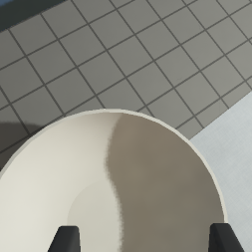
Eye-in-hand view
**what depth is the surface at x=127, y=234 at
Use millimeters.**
The surface at x=127, y=234 sits 293 millimeters from the camera.

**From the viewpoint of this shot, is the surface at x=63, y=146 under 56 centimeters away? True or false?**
true

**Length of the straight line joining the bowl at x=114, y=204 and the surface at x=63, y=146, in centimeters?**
The real-world distance between the bowl at x=114, y=204 and the surface at x=63, y=146 is approximately 7.6 centimeters.

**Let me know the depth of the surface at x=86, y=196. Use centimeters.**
From the lens, the surface at x=86, y=196 is about 29.8 centimeters away.

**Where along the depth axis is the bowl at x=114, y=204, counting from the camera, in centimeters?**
The bowl at x=114, y=204 sits 29.8 centimeters from the camera.

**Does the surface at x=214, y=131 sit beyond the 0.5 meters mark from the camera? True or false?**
false

